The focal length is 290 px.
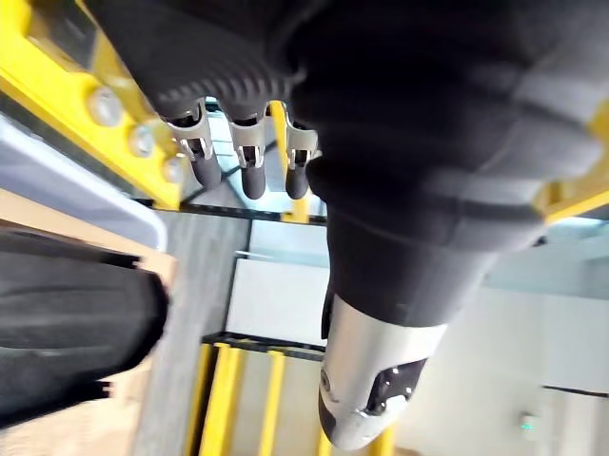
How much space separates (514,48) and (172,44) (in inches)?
2.85

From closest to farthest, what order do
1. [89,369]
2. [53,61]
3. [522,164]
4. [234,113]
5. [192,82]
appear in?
[522,164], [192,82], [234,113], [89,369], [53,61]

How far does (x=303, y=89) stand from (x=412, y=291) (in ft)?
0.187

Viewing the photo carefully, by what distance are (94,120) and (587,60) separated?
2.846 feet

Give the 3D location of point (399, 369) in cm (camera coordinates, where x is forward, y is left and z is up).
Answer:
(10.0, -3.1, -4.6)

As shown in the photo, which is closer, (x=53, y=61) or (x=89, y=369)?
(x=89, y=369)

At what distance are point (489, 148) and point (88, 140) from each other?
84.8cm

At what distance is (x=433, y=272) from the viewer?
7.1 centimetres

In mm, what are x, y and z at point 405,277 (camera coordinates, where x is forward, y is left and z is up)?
(72, -24, -10)

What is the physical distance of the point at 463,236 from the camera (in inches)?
2.60

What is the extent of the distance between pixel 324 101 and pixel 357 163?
0.016 metres

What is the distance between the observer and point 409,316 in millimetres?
79

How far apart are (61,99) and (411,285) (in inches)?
31.45

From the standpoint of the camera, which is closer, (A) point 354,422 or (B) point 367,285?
(B) point 367,285

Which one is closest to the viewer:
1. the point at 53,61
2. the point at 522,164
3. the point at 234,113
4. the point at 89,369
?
the point at 522,164

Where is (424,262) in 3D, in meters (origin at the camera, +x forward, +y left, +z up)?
(0.069, -0.028, -0.006)

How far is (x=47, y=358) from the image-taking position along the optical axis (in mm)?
222

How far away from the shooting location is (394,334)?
0.086m

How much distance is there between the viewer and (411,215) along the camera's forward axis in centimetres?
6.5

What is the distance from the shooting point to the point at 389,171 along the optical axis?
0.067 m

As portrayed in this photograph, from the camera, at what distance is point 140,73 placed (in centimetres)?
7.9

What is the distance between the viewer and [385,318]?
8.2cm

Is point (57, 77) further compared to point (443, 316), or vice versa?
point (57, 77)
